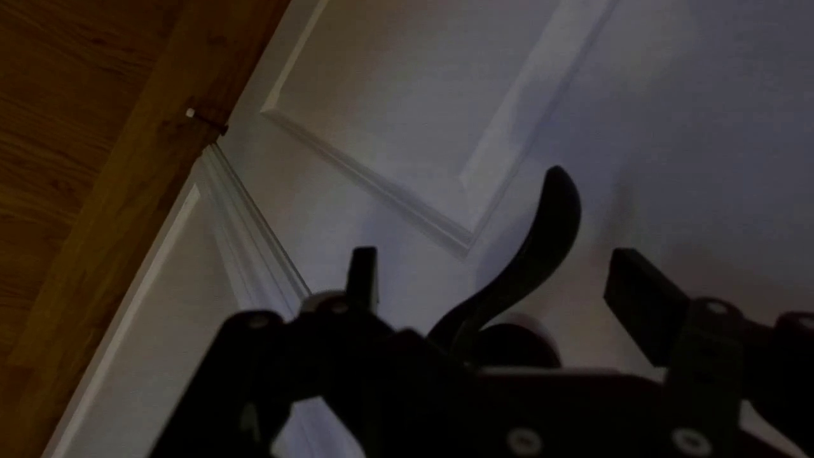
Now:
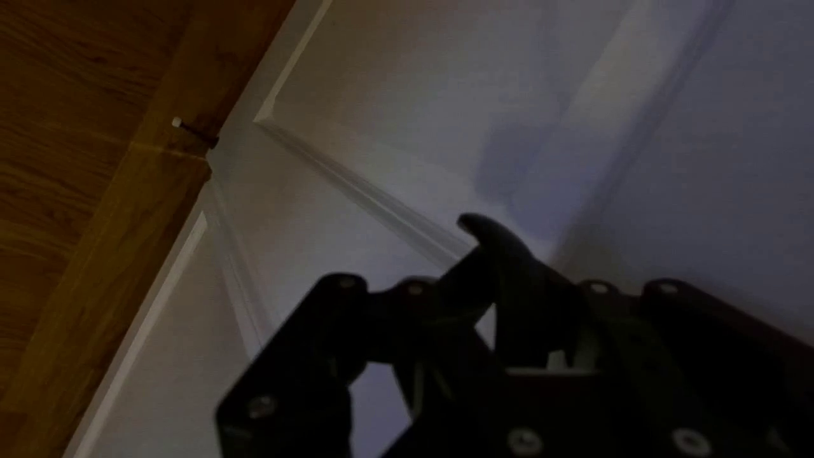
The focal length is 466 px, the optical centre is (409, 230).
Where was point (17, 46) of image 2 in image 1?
[24, 27]
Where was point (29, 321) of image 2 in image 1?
[35, 282]
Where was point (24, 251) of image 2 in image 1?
[30, 218]
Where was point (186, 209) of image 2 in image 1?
[180, 182]
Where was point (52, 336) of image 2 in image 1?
[56, 297]
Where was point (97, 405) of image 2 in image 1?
[98, 361]
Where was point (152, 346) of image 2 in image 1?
[150, 304]
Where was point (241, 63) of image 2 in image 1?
[231, 47]
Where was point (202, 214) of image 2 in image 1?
[195, 185]
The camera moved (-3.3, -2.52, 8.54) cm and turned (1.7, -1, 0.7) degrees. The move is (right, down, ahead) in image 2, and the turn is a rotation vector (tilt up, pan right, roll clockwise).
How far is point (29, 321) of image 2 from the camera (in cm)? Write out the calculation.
In image 1: (35, 282)
Lens distortion: small
Without the rotation = (35, 282) rotated by (-1.7, 1, -0.7) degrees = (48, 300)
Parallax in y = 300 − 321 = -21 px
Pixels from centre = 300 − 230 = 70 px
Depth = (focal length × move down − pixels from centre × move ahead) ÷ parallax = (466 × (-2.52) − 70 × 8.54) ÷ (-21) = (-1174.32 − 597.8) ÷ (-21) = -1772.12 ÷ (-21) = 84.4 cm
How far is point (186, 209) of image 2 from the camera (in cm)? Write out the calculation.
In image 1: (180, 182)
Lens distortion: small
Without the rotation = (180, 182) rotated by (-1.7, 1, -0.7) degrees = (190, 199)
Parallax in y = 199 − 209 = -10 px
Pixels from centre = 199 − 230 = -31 px
Depth = (focal length × move down − pixels from centre × move ahead) ÷ parallax = (466 × (-2.52) − (-31) × 8.54) ÷ (-10) = (-1174.32 − (-264.74)) ÷ (-10) = -909.58 ÷ (-10) = 91.0 cm
